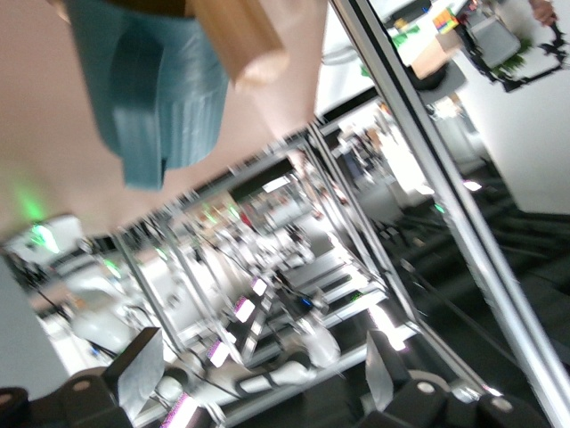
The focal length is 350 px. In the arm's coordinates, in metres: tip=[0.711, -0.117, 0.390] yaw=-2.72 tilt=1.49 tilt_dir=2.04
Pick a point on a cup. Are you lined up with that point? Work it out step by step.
Cup: at (152, 89)
Spot straight below the gripper: (148, 144)
Error right in the picture ≈ 0.018 m
Error up in the picture ≈ 0.020 m
Picture right, in the arm's axes = (cos(yaw), sin(yaw)) = (cos(-2.72), sin(-2.72)) = (-0.912, -0.409)
Picture up, in the arm's axes = (-sin(yaw), cos(yaw)) = (0.409, -0.912)
Move = error right * picture right + error up * picture up = 0.018 * (-0.912, -0.409) + 0.020 * (0.409, -0.912) = (-0.008, -0.026) m
New position = tip + move = (0.711, -0.117) + (-0.008, -0.026) = (0.703, -0.143) m
Distance to move = sqrt((-0.008)^2 + (-0.026)^2) = 0.027 m
Lined up (within 0.02 m)? 0.027 >= 0.02, so no
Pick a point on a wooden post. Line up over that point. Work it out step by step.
Wooden post: at (241, 40)
Spot straight below the gripper: (148, 144)
Error right in the picture ≈ 0.057 m
Error up in the picture ≈ 0.046 m
Picture right, in the arm's axes = (cos(yaw), sin(yaw)) = (cos(-2.72), sin(-2.72)) = (-0.912, -0.409)
Picture up, in the arm's axes = (-sin(yaw), cos(yaw)) = (0.409, -0.912)
Move = error right * picture right + error up * picture up = 0.057 * (-0.912, -0.409) + 0.046 * (0.409, -0.912) = (-0.033, -0.065) m
New position = tip + move = (0.711, -0.117) + (-0.033, -0.065) = (0.678, -0.182) m
Distance to move = sqrt((-0.033)^2 + (-0.065)^2) = 0.073 m
Lined up already (within 0.02 m)? 0.073 >= 0.02, so no
